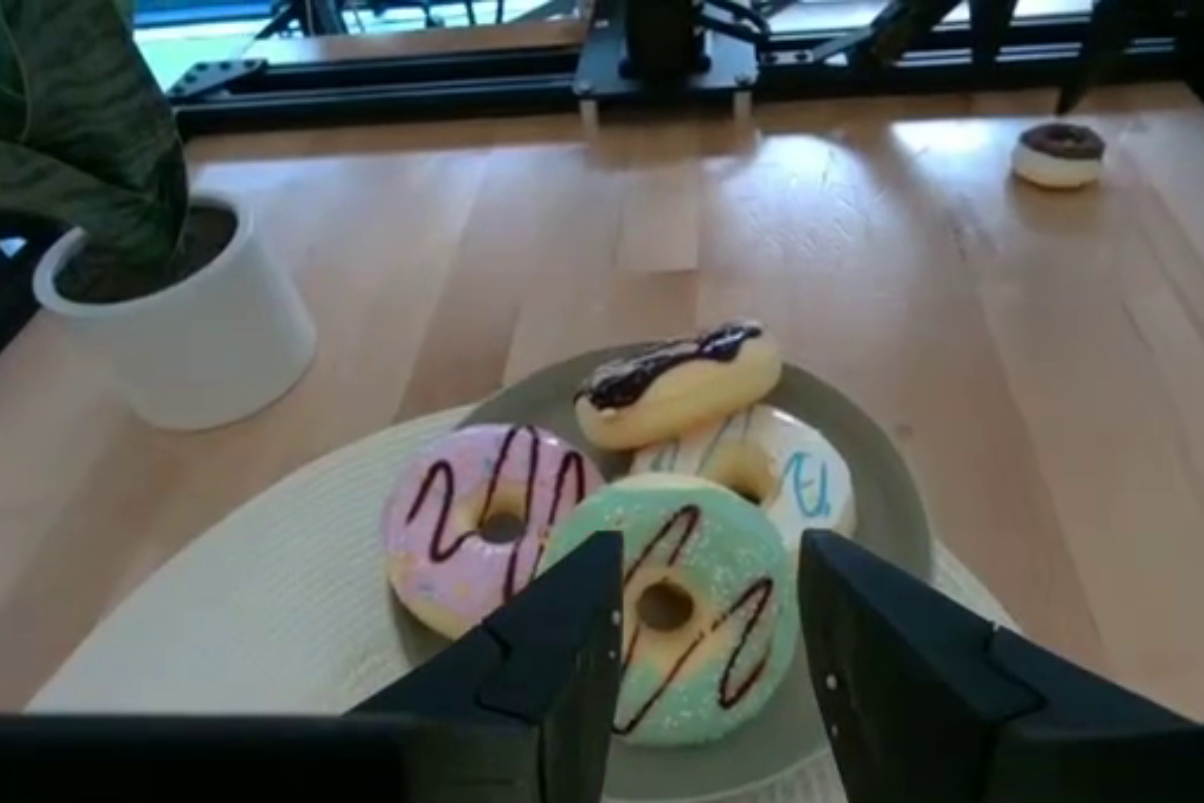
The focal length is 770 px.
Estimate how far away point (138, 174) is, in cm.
29.6
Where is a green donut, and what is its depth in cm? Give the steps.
Pixel: (707, 588)
Edges: (628, 480), (738, 726)
Size in pixels = √((738 - 628)² + (726 - 480)²) = 269 px
True size ≈ 7.9 cm
Distance = focal length × true size / size in pixels = 770 × 7.9 / 269 = 22.6 cm
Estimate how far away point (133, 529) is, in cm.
32.5
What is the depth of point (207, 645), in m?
0.279
